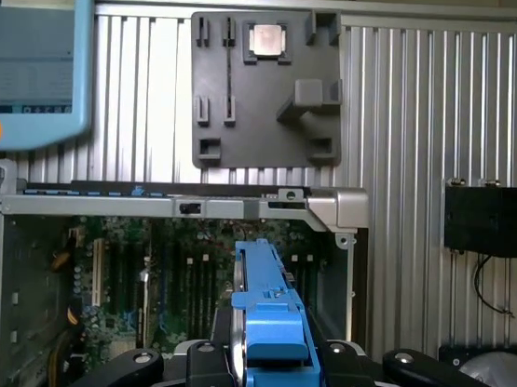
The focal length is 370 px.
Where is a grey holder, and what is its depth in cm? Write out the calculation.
Location: (267, 83)
Edge pixels: (266, 12), (267, 166)
Apparent size = sqrt((267 - 266)^2 + (166 - 12)^2) = 154 px
Actual size: about 21.6 cm
Distance from the camera = focal length * actual size / apparent size = 370 * 21.6 / 154 = 51.9 cm
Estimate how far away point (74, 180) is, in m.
0.50
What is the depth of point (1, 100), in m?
0.47
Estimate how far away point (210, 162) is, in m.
0.50
